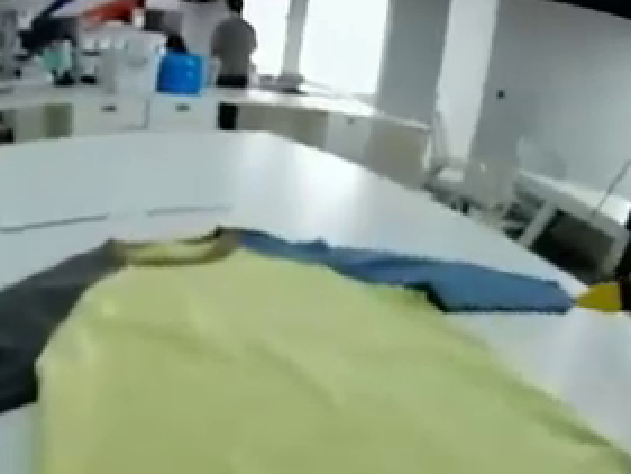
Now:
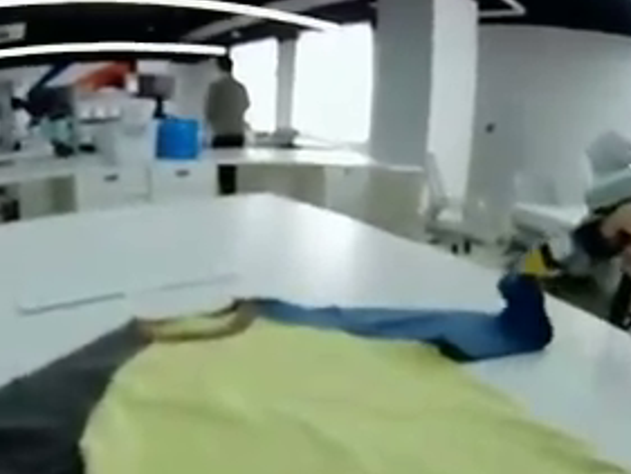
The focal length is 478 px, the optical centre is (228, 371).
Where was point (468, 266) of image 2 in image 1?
[463, 220]
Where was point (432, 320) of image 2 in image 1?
[420, 265]
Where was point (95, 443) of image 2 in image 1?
[51, 364]
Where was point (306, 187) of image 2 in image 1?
[307, 131]
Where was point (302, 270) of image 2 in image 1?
[292, 206]
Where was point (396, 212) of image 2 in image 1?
[396, 164]
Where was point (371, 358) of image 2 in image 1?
[357, 298]
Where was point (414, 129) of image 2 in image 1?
[423, 87]
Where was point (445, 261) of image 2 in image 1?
[440, 212]
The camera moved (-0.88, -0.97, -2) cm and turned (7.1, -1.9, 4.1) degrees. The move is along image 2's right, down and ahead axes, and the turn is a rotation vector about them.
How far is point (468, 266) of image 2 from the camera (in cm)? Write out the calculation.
Match in image 1: (463, 220)
Lens distortion: too large to triangulate
Depth ≈ 73.0 cm
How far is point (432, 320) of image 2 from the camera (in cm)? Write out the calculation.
Match in image 1: (420, 265)
Lens distortion: too large to triangulate
Depth ≈ 50.2 cm
